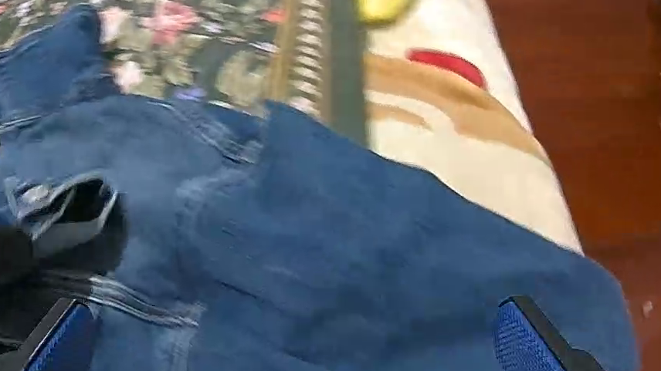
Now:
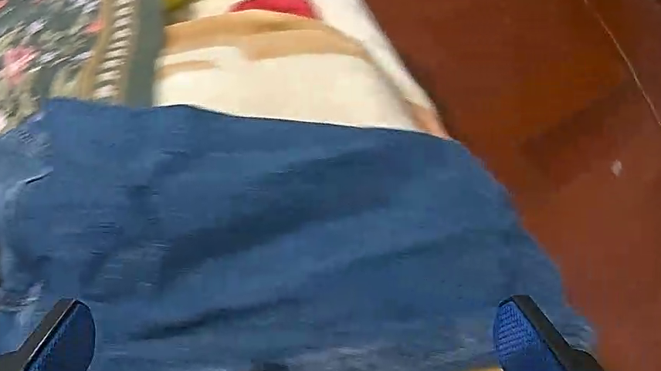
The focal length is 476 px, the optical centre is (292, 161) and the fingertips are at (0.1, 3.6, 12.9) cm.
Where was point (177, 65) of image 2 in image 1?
[388, 109]
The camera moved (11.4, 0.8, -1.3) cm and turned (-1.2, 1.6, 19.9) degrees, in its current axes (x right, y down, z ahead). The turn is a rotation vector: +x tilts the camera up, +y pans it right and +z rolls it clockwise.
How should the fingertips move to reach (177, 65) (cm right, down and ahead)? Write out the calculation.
Same point in image 1: (388, 109)
Lens distortion: small
Corrected for the turn = (388, 109) rotated by (1.2, -1.6, -19.9) degrees = (350, 72)
Parallax in x = 350 - 177 = 173 px
Pixels from centre = 350 - 292 = 58 px
Depth = (focal length * move right - pixels from centre * move ahead) / parallax = (476 * 11.4 - 58 * (-1.3)) / 173 = (5426.4 - (-75.4)) / 173 = 5501.8 / 173 = 31.8 cm
Right of the camera ≈ -8.0 cm
Down from the camera ≈ -6.6 cm
From the fingertips = (right, down, depth) - fingertips = (-8.0, -6.6, 31.8) - (0.1, 3.6, 12.9) = (-8.1, -10.2, 18.9) cm
Would the fingertips close on that exact spot? no
